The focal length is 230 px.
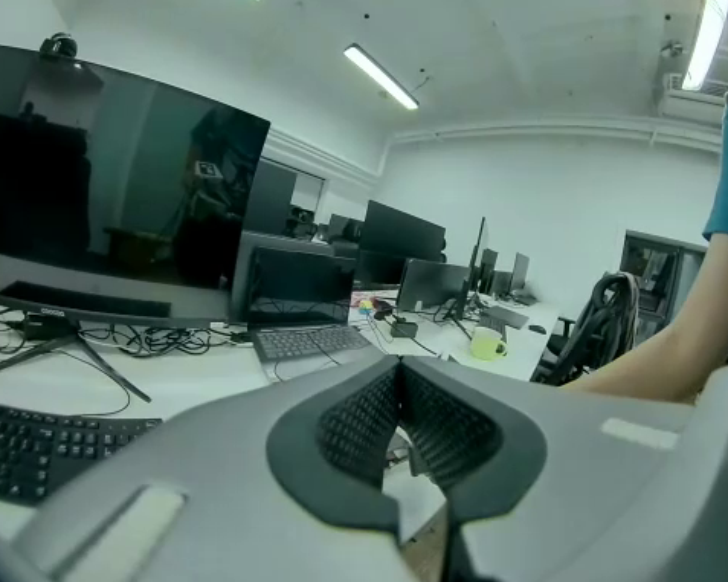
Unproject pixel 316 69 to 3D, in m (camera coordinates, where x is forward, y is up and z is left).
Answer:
(2.304, 2.982, 0.777)

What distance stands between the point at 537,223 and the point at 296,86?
3547 millimetres

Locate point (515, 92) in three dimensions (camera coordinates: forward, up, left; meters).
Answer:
(1.804, 2.408, -1.825)

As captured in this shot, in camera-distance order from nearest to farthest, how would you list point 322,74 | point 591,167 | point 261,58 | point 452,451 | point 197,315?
point 452,451 < point 197,315 < point 591,167 < point 261,58 < point 322,74

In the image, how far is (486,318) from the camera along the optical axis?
115.3cm

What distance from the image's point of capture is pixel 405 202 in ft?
11.212

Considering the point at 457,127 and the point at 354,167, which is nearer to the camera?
the point at 457,127

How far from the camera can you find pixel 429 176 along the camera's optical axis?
309.1 centimetres

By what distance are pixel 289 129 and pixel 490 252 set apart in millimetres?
2904

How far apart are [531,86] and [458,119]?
1278 millimetres

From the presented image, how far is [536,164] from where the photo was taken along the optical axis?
203.9 centimetres

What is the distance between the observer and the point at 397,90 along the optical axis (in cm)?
197.8

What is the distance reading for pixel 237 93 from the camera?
1.984 metres

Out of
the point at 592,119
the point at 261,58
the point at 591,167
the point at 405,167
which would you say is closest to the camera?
the point at 592,119

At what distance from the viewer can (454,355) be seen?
712mm

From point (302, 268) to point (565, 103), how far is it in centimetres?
351.6

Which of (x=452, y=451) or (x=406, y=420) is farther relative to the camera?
(x=406, y=420)

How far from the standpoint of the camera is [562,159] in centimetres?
181.0

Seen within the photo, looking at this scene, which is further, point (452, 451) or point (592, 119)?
point (592, 119)

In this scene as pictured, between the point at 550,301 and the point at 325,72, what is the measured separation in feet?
13.664

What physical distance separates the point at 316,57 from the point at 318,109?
2.339ft

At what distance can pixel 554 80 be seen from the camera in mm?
1356

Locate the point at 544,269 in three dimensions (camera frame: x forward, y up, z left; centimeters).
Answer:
(213.3, 17.2, -201.5)
